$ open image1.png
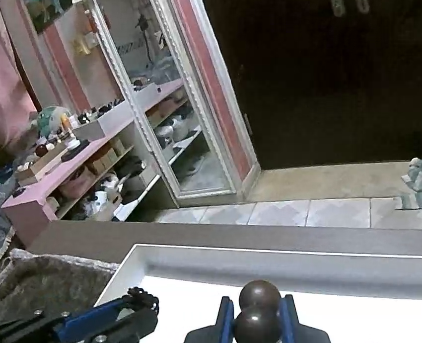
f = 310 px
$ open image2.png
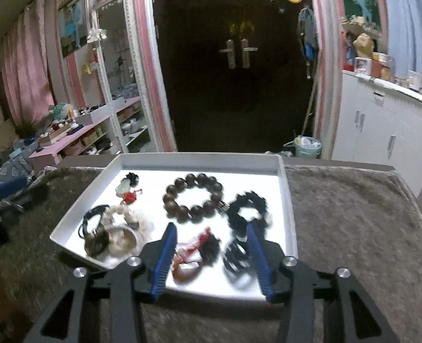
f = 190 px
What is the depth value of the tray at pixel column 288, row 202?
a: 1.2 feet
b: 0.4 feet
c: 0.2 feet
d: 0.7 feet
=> d
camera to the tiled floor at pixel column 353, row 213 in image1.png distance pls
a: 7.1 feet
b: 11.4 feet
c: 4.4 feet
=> c
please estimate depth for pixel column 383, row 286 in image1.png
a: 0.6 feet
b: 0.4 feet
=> a
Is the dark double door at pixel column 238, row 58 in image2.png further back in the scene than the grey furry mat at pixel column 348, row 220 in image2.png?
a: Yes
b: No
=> a
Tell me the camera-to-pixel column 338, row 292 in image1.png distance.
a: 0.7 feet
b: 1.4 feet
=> a
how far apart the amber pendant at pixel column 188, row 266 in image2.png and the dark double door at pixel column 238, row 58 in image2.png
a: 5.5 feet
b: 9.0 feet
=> a
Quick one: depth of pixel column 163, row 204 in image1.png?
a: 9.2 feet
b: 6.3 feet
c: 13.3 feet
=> b
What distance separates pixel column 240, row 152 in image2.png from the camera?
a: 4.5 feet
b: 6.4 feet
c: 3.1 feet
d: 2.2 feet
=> b
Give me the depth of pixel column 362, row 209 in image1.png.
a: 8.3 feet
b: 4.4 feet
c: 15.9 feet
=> b
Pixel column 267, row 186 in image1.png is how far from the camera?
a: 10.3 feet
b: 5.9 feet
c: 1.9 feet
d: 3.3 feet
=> b
